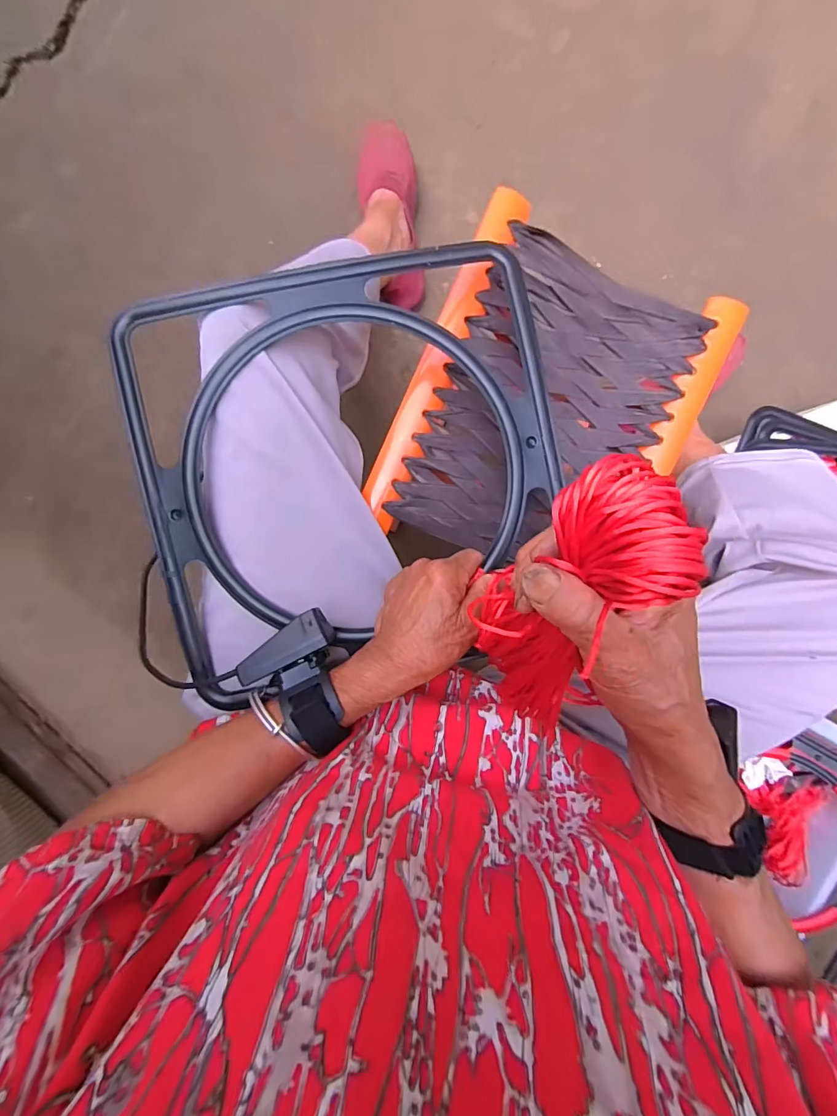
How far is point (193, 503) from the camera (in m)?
0.357
